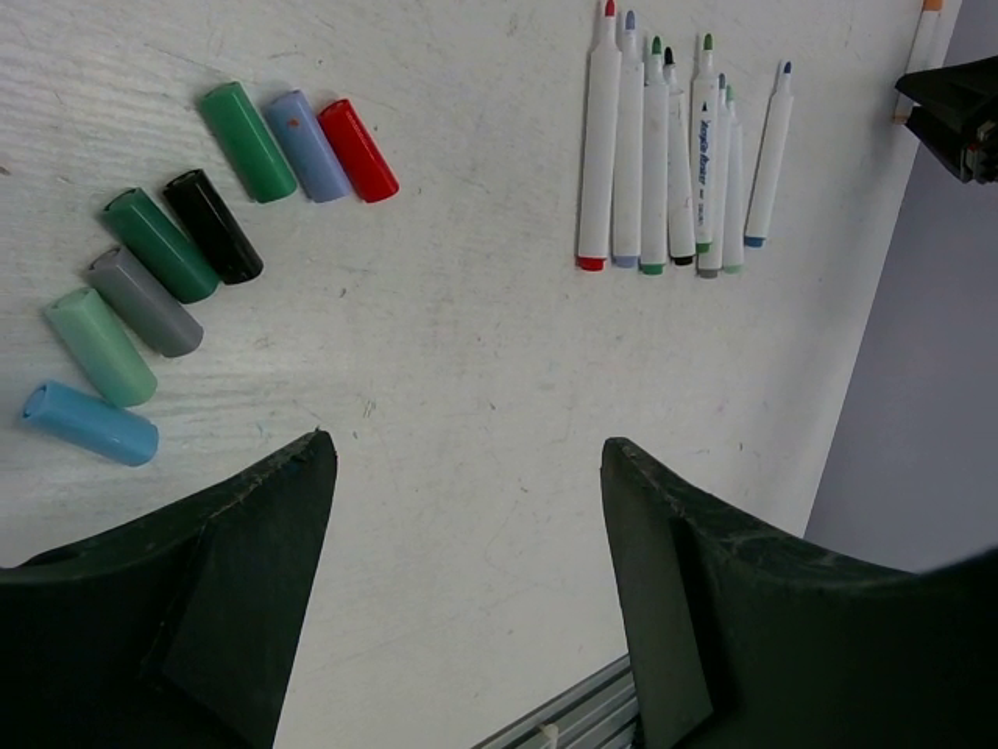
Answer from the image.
Q: How much lateral travel brings the tool tip in line with the light blue cap at pixel (64, 412)?
a. right by 10.0 cm
b. left by 10.0 cm
A: b. left by 10.0 cm
Q: how far forward must the claw go to be level with the light blue cap at pixel (64, 412)
Give it in centimetres.
A: 0.7 cm
